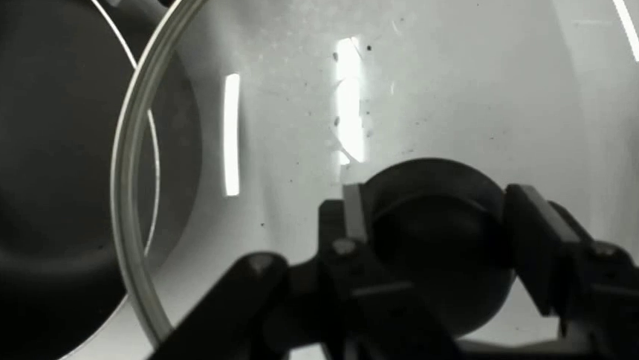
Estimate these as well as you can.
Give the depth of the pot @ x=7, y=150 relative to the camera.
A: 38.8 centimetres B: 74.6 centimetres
A
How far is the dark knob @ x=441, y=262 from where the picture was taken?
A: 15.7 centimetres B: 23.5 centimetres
A
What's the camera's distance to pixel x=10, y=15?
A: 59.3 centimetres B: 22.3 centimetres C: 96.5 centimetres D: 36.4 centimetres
D
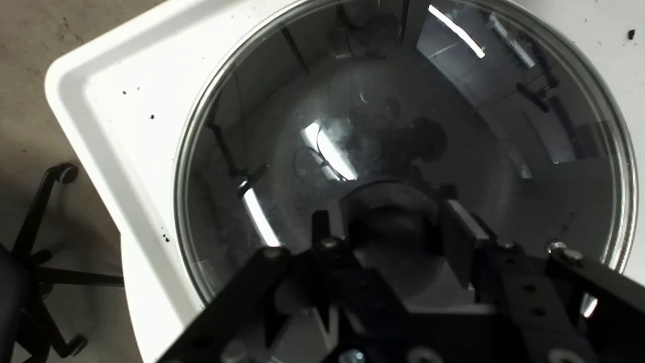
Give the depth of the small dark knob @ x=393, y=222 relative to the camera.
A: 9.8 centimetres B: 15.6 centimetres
B
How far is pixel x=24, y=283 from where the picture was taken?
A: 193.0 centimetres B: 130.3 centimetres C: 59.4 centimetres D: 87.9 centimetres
D
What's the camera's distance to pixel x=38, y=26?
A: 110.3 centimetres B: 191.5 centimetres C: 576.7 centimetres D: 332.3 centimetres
A
